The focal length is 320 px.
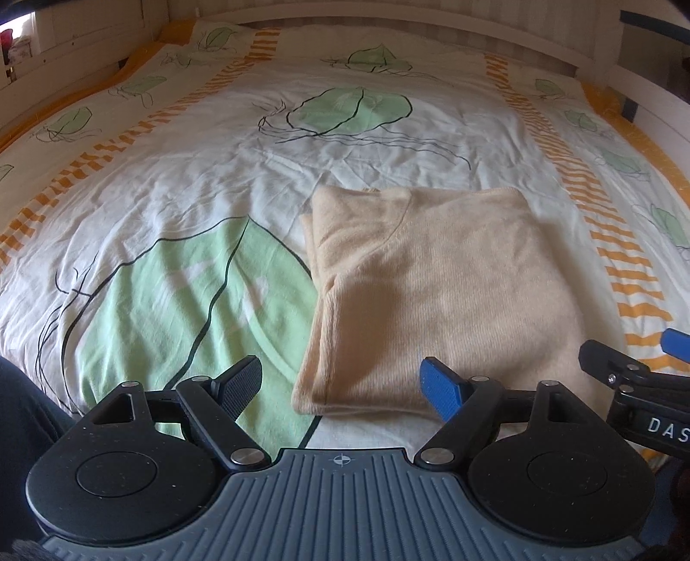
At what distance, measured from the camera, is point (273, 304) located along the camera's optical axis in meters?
0.234

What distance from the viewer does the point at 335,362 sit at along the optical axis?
0.490 ft

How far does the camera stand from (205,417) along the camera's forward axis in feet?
0.246

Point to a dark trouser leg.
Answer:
(22, 414)

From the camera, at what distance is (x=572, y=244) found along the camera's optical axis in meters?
0.286

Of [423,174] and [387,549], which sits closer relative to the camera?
[387,549]

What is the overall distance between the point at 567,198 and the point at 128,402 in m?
0.499

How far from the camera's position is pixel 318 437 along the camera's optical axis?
17.1cm

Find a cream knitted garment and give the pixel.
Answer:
(436, 294)

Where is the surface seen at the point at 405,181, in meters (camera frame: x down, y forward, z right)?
(-0.125, 0.355, 0.075)

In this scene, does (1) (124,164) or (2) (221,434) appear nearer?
(2) (221,434)

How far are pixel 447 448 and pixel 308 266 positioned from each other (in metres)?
0.213

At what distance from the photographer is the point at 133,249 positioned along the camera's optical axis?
0.273 metres

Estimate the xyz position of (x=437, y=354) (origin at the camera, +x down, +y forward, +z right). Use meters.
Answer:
(0.035, 0.163, 0.051)

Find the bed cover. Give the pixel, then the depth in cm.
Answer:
(207,181), 35.9 cm

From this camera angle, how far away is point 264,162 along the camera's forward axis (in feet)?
1.314

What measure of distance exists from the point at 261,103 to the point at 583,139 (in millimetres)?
777

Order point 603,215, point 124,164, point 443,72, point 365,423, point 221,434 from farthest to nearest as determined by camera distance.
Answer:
point 443,72, point 124,164, point 603,215, point 365,423, point 221,434

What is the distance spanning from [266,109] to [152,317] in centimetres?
52.2

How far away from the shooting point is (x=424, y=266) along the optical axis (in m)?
0.205
